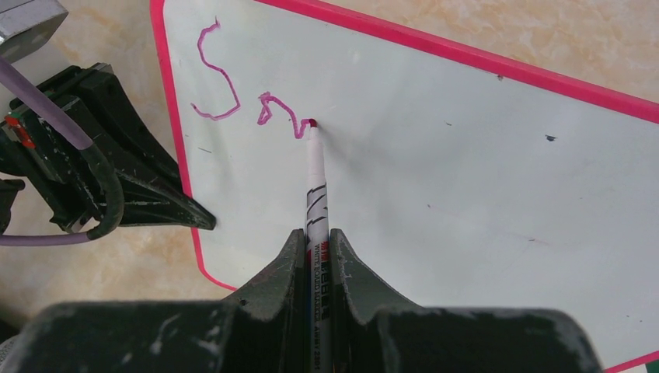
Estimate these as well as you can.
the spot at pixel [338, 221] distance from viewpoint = 8.5 inches
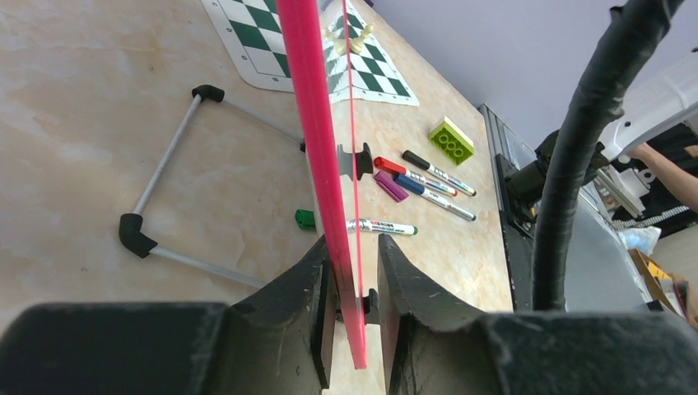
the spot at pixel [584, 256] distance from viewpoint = 27.8 inches
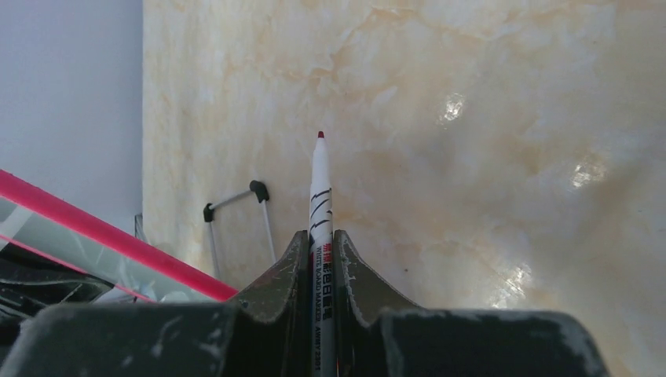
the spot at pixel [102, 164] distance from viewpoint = 28.5 inches
